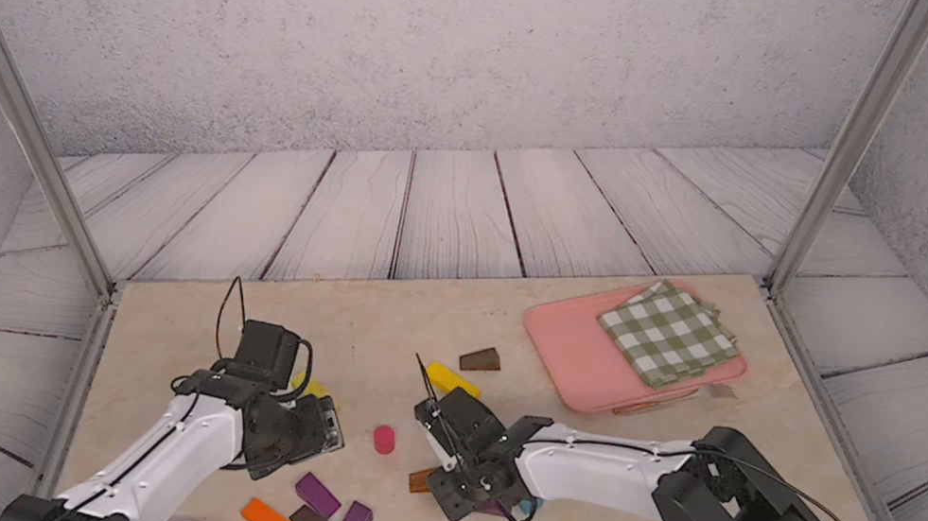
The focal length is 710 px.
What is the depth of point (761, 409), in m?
1.07
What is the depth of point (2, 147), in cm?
99.0
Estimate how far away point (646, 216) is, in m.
1.18
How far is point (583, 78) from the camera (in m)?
0.99
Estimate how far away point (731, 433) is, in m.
0.56
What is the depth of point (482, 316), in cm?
120.1
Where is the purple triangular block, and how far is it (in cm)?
(314, 493), 97.3 cm
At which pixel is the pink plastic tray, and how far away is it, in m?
(625, 350), 1.125 m
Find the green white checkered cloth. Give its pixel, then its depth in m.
(670, 336), 1.139 m
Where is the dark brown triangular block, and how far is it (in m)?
(487, 360), 1.123 m
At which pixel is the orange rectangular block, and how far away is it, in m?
(257, 512), 0.960 m
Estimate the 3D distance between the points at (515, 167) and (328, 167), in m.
0.29
